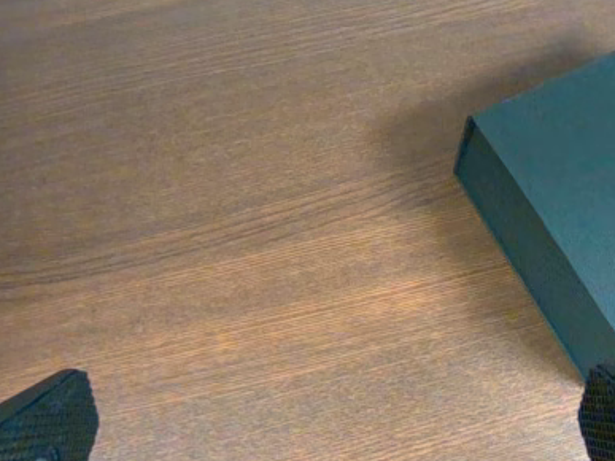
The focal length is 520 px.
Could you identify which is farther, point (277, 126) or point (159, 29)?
point (159, 29)

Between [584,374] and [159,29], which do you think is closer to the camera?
[584,374]

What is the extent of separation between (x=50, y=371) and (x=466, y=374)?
0.977 feet

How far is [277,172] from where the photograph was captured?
0.42 metres

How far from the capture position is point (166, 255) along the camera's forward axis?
16.18 inches

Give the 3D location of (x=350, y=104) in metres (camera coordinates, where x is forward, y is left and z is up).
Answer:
(0.441, -0.038, 0.109)

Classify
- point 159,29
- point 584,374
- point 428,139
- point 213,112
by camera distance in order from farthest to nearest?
point 159,29 → point 213,112 → point 428,139 → point 584,374

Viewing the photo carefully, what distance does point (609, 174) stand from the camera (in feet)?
0.99

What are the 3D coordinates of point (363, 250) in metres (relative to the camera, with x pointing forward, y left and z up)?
(0.392, -0.043, -0.015)

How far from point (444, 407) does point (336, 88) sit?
273 mm

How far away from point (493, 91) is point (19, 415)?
0.43 meters

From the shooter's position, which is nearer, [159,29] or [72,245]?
[72,245]

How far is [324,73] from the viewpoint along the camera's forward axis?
1.494ft

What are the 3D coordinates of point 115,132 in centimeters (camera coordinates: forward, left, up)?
(46.0, 16.7, 8.6)

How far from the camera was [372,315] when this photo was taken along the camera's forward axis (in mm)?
373

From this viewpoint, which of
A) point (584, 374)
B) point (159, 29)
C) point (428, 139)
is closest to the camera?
point (584, 374)

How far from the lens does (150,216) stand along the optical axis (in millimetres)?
425

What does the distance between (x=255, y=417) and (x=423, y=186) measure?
211mm

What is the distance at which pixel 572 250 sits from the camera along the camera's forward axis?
28.8cm

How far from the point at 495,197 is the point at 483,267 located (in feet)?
0.18

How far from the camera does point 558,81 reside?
0.33 m

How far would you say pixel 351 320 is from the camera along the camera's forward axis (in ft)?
1.23

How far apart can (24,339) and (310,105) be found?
28.9 cm
